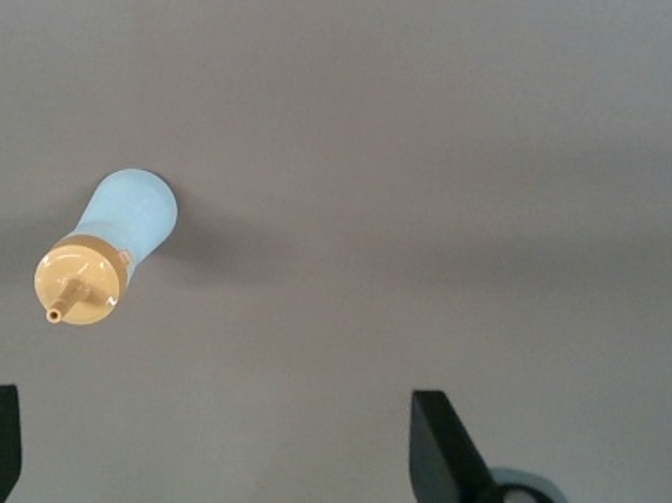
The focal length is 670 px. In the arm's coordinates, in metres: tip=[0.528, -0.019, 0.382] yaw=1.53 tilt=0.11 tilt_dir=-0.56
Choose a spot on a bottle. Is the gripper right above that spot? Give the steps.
Bottle: at (85, 271)
Spot straight below the gripper: (272, 134)
Offset right in the image ≈ -0.107 m
Offset up in the image ≈ -0.055 m
Image right, in the arm's axes = (cos(yaw), sin(yaw)) = (cos(1.53), sin(1.53)) = (0.041, 0.999)
Image up, in the arm's axes = (-sin(yaw), cos(yaw)) = (-0.999, 0.041)
Move = offset right × image right + offset up × image up = -0.107 × (0.041, 0.999) + (-0.055) × (-0.999, 0.041) = (0.051, -0.109) m
New position = tip + move = (0.528, -0.019) + (0.051, -0.109) = (0.579, -0.128) m
Length of the move = √(0.051² + (-0.109)²) = 0.120 m
Lined up (within 0.02 m)? 0.120 ≥ 0.02, so no
